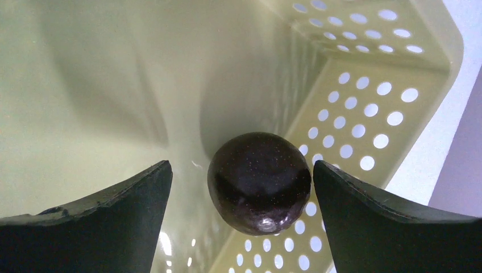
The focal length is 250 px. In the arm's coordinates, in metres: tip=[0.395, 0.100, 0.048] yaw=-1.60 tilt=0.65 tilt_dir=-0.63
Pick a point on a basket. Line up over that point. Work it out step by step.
Basket: pixel (364, 114)
Where the gripper would land: (242, 165)
Gap right in the image ≈ 0.076 m
Gap up in the image ≈ 0.028 m
Image right, in the arm's axes = (cos(yaw), sin(yaw)) = (cos(-1.60), sin(-1.60)) = (-0.029, -1.000)
Image up, in the arm's axes = (-sin(yaw), cos(yaw)) = (1.000, -0.029)
Move = gap right × image right + gap up × image up = 0.076 × (-0.029, -1.000) + 0.028 × (1.000, -0.029) = (0.026, -0.077) m
Goal = tip + move = (0.395, 0.100) + (0.026, -0.077) = (0.421, 0.023) m
Length of the move = √(0.026² + (-0.077)²) = 0.081 m
Lined up before moving (within 0.02 m)? 0.081 ≥ 0.02, so no
